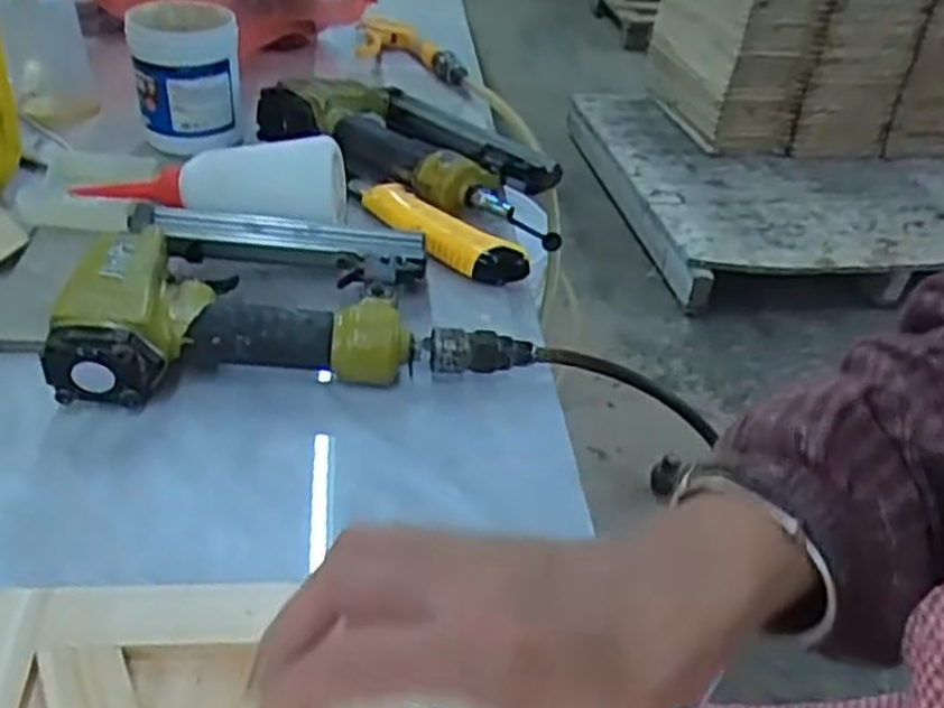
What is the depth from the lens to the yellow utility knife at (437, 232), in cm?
58.7
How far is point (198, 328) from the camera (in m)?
0.46
